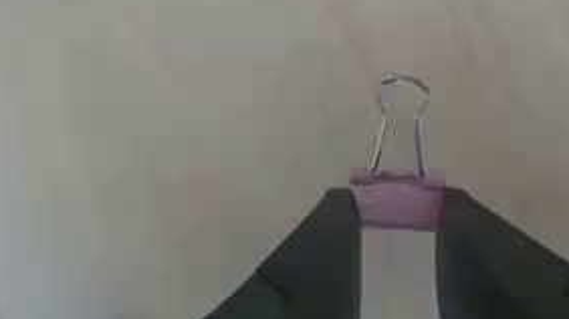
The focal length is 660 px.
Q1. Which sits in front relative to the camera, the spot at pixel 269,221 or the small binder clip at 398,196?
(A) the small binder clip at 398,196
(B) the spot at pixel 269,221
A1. A

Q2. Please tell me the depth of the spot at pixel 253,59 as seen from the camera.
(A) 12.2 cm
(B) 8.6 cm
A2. A

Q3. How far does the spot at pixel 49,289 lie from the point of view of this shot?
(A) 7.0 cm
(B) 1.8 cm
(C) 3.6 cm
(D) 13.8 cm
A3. D

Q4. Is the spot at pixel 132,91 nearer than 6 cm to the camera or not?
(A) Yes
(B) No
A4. B

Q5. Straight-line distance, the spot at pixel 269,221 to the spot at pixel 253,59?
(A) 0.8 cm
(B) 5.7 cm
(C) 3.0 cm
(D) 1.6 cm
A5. C

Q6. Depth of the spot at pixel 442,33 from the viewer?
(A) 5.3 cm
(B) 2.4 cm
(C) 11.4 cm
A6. C

